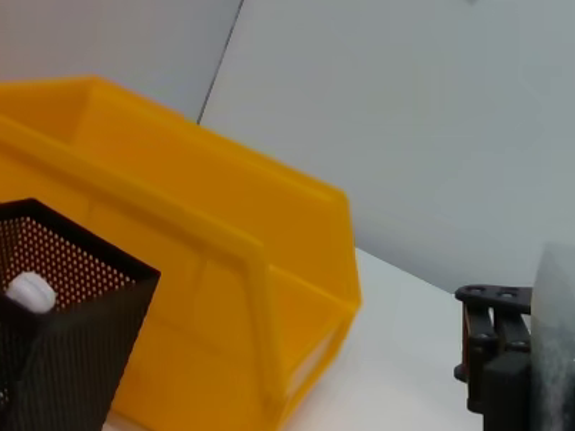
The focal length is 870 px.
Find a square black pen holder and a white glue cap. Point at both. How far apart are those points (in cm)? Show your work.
Square black pen holder: at (13, 384), depth ≈ 29.4 cm
White glue cap: at (29, 290), depth ≈ 29.6 cm
Gap across the image ≈ 3.2 cm
Depth gap = 29.6 − 29.4 = 0.2 cm
Total distance = √(gap across the image² + depth gap²) = √(3.2² + 0.2²) = 3.2 cm
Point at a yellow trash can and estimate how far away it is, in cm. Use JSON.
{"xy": [247, 240], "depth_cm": 39.5}
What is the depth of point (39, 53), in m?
0.58
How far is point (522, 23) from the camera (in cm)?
79.6
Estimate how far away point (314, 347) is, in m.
0.46
